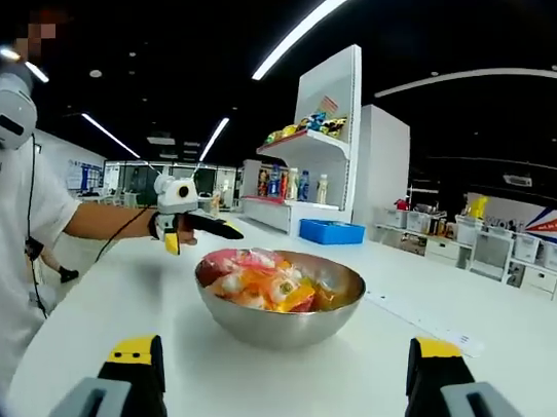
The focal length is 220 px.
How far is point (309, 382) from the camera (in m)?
0.18
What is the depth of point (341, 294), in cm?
27.0
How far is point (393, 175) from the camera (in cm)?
297.1
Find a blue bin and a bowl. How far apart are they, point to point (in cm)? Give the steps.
Blue bin: at (314, 230), depth ~ 94.8 cm
Bowl: at (264, 329), depth ~ 16.8 cm
Offset in the image plane ~ 17.0 cm
Depth offset = 94.8 - 16.8 = 78.0 cm
Distance = sqrt(offset in the image plane**2 + depth offset**2) = sqrt(17.0**2 + 78.0**2) = 79.8 cm
